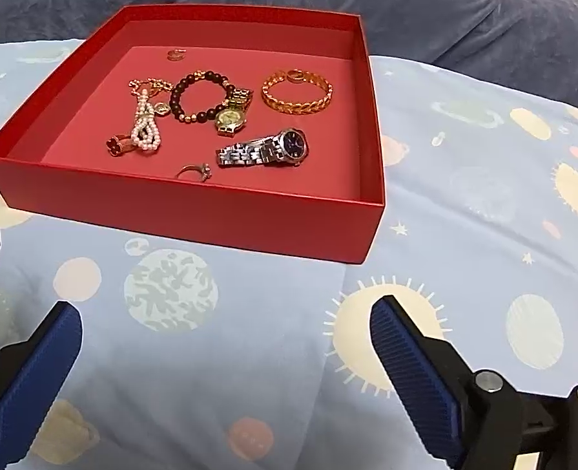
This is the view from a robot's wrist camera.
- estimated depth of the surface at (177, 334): 19.1 cm
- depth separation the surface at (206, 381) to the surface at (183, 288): 2.9 cm
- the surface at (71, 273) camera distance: 20.4 cm
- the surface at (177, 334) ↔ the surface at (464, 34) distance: 77.9 cm
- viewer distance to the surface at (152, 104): 30.4 cm
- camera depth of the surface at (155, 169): 25.9 cm
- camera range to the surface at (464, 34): 67.6 cm
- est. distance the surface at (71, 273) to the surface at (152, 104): 16.7 cm
